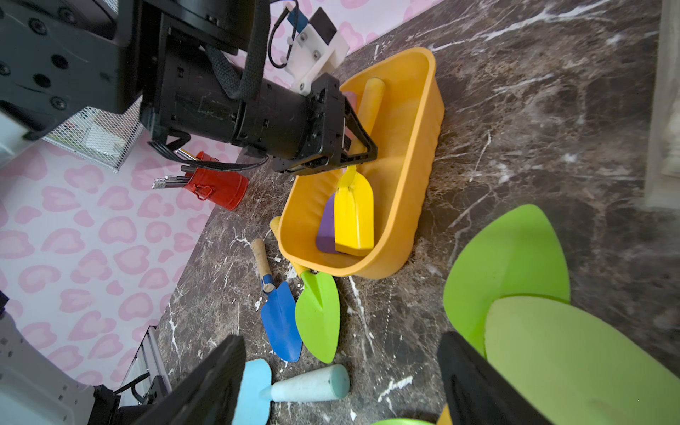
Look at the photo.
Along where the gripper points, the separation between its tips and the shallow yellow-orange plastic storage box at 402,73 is 262 mm.
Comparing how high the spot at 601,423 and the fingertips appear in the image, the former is lower.
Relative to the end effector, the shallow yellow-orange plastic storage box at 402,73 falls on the right.
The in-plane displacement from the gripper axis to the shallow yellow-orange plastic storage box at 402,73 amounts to 76 mm to the right and 100 mm up.
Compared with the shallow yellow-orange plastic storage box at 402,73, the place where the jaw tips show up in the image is lower.
